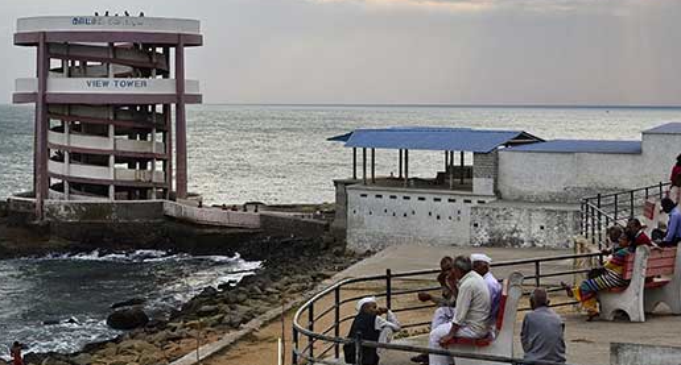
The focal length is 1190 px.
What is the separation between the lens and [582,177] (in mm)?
32682

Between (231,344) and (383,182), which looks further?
(383,182)

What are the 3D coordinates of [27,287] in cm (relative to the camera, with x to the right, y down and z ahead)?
(-1022, 345, 3853)

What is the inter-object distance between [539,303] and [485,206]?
20.3 meters

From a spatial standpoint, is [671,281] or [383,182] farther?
[383,182]

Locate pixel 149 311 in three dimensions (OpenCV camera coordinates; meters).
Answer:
(-5.39, 3.66, 33.55)

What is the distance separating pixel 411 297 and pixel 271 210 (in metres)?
29.3

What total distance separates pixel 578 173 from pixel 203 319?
1191 cm

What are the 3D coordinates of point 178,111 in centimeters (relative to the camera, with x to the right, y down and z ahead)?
(-652, -287, 4783)

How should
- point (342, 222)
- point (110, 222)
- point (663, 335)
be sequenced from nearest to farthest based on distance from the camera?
point (663, 335), point (342, 222), point (110, 222)

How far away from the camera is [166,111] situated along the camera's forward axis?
1980 inches

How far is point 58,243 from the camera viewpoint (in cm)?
4621

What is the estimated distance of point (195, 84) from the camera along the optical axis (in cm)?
4946

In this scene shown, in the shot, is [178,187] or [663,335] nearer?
[663,335]

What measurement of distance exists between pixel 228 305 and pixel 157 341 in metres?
5.59

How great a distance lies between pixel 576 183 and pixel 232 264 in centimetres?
1503

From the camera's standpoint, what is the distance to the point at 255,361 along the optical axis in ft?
59.0

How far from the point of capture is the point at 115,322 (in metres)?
30.8

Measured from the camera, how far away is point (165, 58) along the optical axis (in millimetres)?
50224

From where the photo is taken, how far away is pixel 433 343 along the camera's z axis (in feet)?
38.1

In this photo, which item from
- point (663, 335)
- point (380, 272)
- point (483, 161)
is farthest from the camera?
point (483, 161)

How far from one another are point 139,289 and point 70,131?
13470 mm

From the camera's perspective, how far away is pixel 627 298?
1432 centimetres
